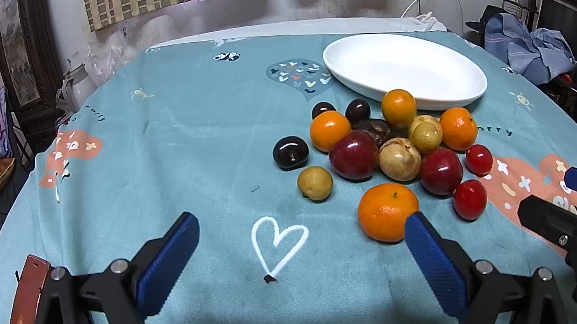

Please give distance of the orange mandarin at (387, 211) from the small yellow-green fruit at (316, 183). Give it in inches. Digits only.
2.4
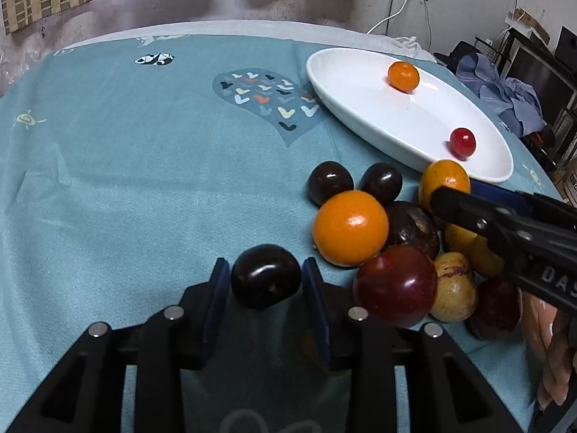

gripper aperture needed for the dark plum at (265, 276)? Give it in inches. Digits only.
1.2
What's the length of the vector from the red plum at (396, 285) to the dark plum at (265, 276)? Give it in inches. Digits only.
2.1
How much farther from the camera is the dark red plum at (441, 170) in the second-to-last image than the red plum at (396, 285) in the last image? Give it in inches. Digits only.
3.3
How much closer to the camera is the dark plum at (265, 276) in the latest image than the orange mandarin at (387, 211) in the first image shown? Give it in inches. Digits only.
2.0
